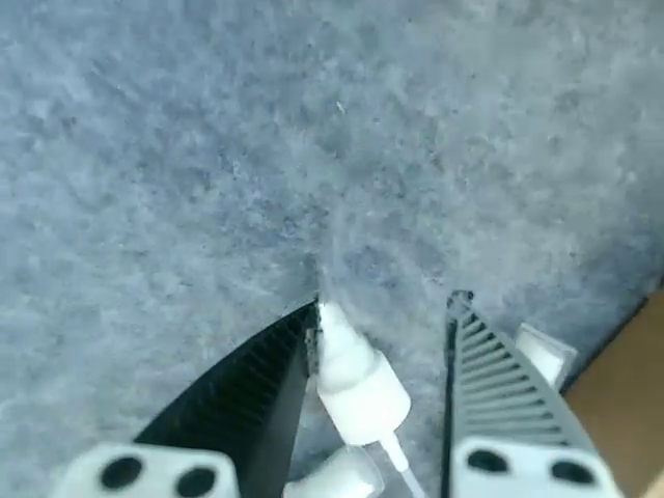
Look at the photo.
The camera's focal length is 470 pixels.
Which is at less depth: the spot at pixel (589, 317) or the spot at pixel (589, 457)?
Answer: The spot at pixel (589, 457)
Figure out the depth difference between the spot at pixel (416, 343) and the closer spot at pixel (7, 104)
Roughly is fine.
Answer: 3 centimeters
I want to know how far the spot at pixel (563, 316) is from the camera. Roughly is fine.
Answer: 14 centimeters
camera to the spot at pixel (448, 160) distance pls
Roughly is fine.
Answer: 13 centimeters
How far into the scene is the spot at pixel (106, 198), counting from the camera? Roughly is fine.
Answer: 12 centimeters
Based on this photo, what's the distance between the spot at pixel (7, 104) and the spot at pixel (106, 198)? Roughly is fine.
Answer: 3 centimeters
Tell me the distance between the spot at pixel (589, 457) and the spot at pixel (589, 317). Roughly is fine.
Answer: 8 centimeters
